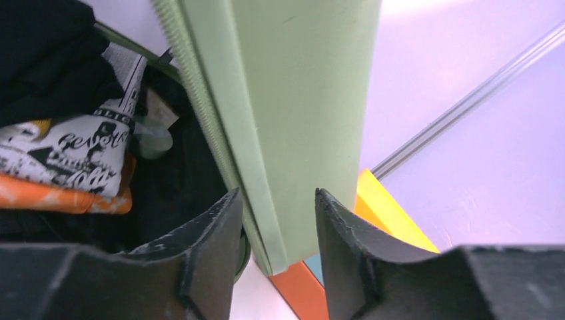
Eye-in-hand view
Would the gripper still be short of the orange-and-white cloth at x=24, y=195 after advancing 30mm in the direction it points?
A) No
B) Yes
B
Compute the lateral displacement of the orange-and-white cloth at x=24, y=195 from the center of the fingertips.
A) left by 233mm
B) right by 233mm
A
